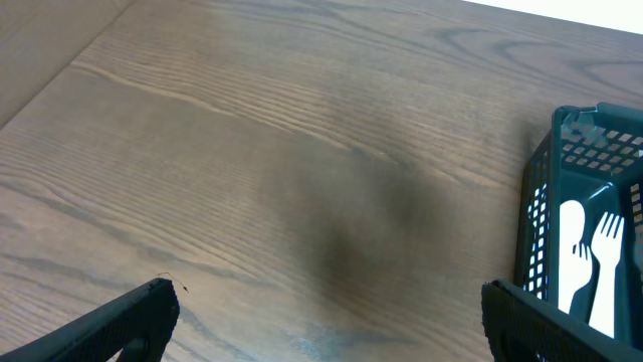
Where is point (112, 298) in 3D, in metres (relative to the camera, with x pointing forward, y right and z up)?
(0.329, -0.217, -0.119)

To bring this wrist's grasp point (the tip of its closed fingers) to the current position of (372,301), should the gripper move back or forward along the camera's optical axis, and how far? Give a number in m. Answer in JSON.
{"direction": "forward", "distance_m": 0.227}

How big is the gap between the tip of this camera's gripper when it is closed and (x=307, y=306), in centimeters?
24.3

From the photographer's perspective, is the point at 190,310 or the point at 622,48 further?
the point at 622,48

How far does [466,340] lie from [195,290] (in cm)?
26.9

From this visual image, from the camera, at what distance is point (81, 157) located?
0.41 metres

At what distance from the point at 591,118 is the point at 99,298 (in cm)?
52.5

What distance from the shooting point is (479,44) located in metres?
0.49

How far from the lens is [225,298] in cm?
32.7

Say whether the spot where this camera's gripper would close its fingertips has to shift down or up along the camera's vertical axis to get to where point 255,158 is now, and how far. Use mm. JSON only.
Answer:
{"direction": "up", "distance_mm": 62}

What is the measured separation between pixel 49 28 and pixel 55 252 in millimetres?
335

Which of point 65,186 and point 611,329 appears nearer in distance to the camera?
point 611,329

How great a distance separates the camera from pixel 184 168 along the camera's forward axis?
0.40m

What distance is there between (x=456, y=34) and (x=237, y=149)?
0.38 metres

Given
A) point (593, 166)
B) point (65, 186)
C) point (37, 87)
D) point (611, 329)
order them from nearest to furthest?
point (611, 329), point (593, 166), point (65, 186), point (37, 87)

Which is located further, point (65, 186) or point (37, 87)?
point (37, 87)

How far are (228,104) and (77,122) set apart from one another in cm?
20.6

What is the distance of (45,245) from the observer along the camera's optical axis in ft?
1.18

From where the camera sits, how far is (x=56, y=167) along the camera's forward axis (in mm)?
406

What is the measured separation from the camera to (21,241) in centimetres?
36.1

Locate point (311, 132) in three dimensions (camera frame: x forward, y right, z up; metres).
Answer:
(0.421, -0.016, 0.063)

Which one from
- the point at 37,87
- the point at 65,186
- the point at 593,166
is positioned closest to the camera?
the point at 593,166

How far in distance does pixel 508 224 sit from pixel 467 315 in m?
0.11

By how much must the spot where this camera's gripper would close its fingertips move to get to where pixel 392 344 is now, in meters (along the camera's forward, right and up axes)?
(0.209, 0.064, -0.119)

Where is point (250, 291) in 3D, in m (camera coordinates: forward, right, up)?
(0.329, -0.075, -0.111)

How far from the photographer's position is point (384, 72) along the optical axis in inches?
18.40

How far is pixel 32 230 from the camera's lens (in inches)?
14.45
